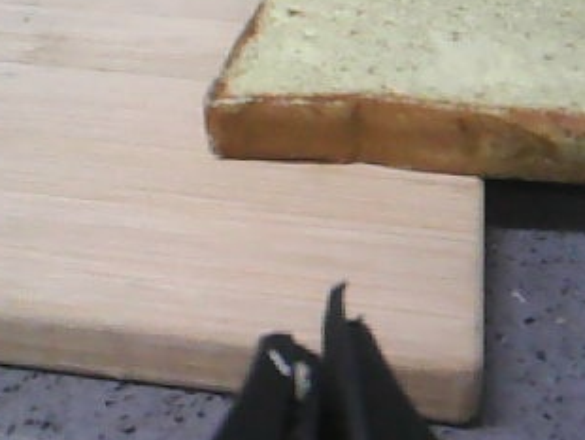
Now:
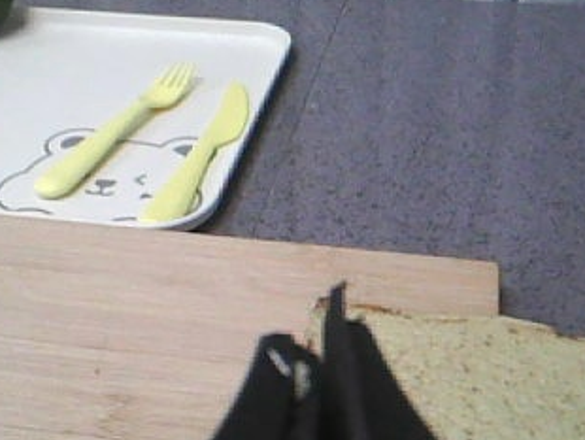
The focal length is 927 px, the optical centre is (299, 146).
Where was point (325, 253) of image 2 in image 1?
out of view
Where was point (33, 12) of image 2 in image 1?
out of view
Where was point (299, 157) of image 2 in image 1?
out of view
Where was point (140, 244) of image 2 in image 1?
out of view
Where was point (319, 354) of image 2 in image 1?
on the gripper
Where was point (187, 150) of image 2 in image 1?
out of view
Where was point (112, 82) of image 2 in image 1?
out of view
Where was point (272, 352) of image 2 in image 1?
on the gripper
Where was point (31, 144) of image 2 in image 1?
out of view
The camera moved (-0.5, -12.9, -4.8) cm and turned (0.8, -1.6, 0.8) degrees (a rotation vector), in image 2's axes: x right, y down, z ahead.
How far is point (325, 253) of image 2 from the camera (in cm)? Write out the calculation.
Same point in image 1: out of view, so can't triangulate
Depth ≈ 43.8 cm
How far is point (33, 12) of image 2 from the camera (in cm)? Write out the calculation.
Same point in image 1: out of view, so can't triangulate
Depth ≈ 72.4 cm
